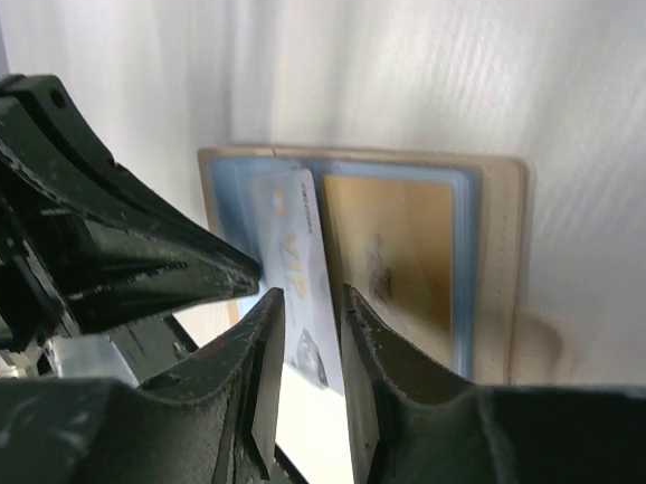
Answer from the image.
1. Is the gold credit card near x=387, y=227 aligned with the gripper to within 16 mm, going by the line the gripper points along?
no
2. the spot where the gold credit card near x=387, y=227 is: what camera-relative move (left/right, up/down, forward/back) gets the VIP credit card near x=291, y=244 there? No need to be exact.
right by 35 mm / up by 6 mm / back by 28 mm
